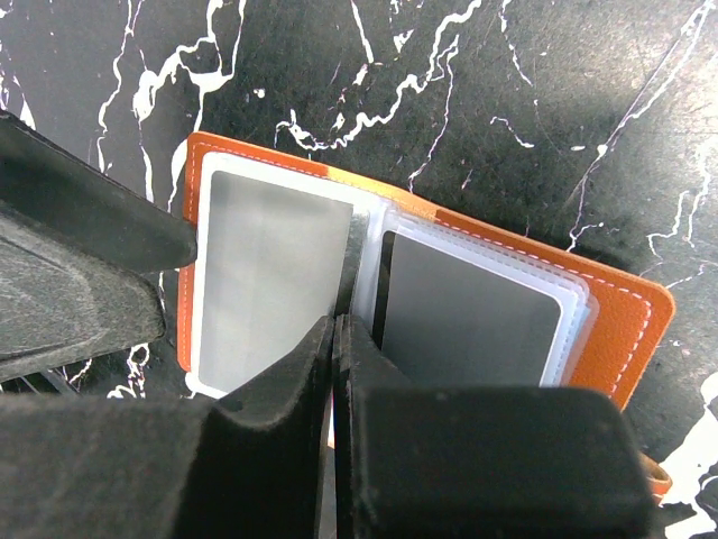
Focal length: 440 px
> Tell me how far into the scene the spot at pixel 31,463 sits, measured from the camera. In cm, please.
Around 3.1 centimetres.
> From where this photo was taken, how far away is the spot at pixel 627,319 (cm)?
Depth: 11.1 centimetres.
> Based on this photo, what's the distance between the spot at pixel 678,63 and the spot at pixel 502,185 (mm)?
roughly 46 millimetres
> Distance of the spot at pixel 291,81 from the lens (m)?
Its depth is about 0.142 metres.
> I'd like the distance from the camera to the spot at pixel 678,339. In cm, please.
That's 11.1 centimetres.
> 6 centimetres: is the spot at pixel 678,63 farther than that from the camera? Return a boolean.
True
